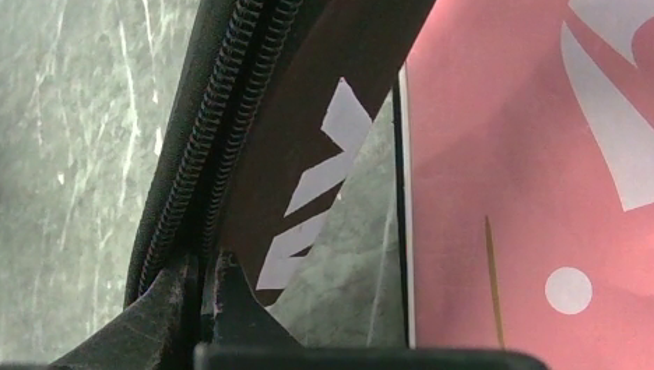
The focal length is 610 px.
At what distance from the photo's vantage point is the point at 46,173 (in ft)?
1.907

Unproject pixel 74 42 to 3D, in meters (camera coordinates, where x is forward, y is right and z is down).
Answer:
(0.541, -0.237, -0.134)

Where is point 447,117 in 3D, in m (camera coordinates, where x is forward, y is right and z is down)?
(0.258, 0.048, -0.027)

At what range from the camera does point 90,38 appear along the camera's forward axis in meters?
0.520

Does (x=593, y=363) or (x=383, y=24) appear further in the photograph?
(x=593, y=363)

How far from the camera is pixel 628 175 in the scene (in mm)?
206

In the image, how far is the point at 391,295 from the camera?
0.966 ft

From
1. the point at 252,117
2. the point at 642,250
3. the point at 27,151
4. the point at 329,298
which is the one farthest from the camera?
the point at 27,151

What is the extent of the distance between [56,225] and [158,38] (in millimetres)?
236

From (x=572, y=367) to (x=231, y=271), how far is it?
145 mm

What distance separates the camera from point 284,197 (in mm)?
159

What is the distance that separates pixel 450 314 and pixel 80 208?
388 mm

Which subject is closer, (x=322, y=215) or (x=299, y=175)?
(x=299, y=175)

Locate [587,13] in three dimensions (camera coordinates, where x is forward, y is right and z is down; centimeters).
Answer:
(21.6, 8.5, -5.7)

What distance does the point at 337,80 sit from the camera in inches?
5.68

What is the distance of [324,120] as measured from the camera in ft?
0.502

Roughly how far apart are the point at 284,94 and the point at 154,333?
0.179ft

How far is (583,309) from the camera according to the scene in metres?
0.214

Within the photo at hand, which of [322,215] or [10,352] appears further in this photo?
[10,352]

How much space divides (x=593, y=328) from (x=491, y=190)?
0.196 feet

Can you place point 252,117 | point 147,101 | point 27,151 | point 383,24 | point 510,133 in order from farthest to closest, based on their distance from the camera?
point 27,151 > point 147,101 > point 510,133 > point 383,24 > point 252,117

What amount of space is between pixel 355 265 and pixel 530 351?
0.104 metres

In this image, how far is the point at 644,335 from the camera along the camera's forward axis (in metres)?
0.200
